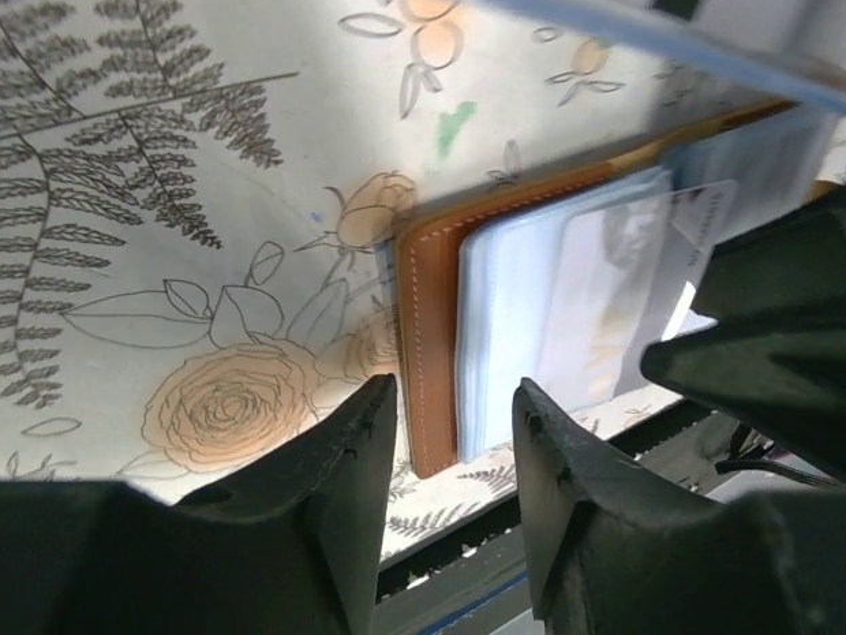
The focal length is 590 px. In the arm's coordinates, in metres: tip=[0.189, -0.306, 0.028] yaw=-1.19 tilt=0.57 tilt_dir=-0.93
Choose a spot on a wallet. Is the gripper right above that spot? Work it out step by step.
Wallet: at (434, 232)
Where the gripper would land: (427, 357)
Gap right in the picture ≈ 0.004 m
Gap up in the picture ≈ 0.038 m
Picture right, in the arm's axes = (cos(yaw), sin(yaw)) = (cos(-1.19), sin(-1.19)) = (0.372, -0.928)
Picture up, in the arm's axes = (-sin(yaw), cos(yaw)) = (0.928, 0.372)
Move = gap right * picture right + gap up * picture up = 0.004 * (0.372, -0.928) + 0.038 * (0.928, 0.372) = (0.037, 0.010) m
Target = tip + move = (0.189, -0.306) + (0.037, 0.010) = (0.226, -0.296) m
Distance to move = sqrt(0.037^2 + 0.010^2) = 0.038 m
Lined up (within 0.02 m)? 0.038 >= 0.02, so no
